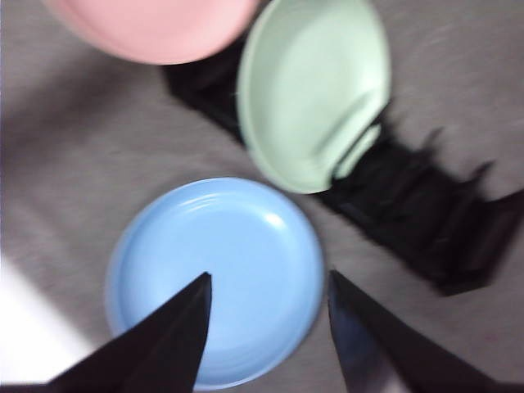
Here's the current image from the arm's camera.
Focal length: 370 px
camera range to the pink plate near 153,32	309 mm
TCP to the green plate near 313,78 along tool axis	301 mm
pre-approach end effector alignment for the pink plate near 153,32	96 mm to the left, then 87 mm up
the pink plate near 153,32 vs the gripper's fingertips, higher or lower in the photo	higher
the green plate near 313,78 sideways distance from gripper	47 mm to the right
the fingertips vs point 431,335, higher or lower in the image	higher
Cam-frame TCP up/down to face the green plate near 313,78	up
